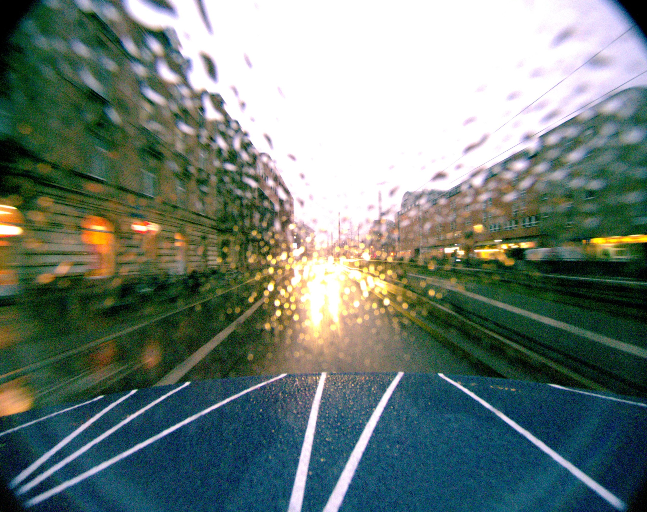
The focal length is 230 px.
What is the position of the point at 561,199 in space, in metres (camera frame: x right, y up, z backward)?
(33.42, 8.34, -32.15)

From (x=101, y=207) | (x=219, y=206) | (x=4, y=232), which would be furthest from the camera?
(x=219, y=206)

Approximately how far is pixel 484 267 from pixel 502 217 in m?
32.7

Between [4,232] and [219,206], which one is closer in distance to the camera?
[4,232]

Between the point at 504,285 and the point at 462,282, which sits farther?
the point at 462,282

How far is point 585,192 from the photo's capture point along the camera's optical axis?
7.55 feet

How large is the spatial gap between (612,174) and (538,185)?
1016 cm

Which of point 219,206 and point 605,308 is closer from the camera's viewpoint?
point 605,308

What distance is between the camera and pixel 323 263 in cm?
1760

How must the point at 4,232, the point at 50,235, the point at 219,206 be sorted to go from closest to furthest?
the point at 4,232, the point at 50,235, the point at 219,206

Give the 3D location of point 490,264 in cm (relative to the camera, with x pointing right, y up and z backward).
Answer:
(1375, -48, -1885)

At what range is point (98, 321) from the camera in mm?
6520

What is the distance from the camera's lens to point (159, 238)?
14.3m

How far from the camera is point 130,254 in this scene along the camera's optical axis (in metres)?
12.1

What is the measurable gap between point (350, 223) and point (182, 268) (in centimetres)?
1711

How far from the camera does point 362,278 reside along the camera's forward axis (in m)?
14.9

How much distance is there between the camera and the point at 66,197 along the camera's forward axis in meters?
9.19

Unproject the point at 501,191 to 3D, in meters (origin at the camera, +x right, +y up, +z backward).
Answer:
(34.02, 12.79, -43.66)

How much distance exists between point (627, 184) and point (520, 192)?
585 inches

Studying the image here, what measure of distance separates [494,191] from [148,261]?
56454 millimetres

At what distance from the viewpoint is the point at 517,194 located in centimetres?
4212

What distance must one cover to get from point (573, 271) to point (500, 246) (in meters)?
37.5

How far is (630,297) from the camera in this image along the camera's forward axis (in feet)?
27.4
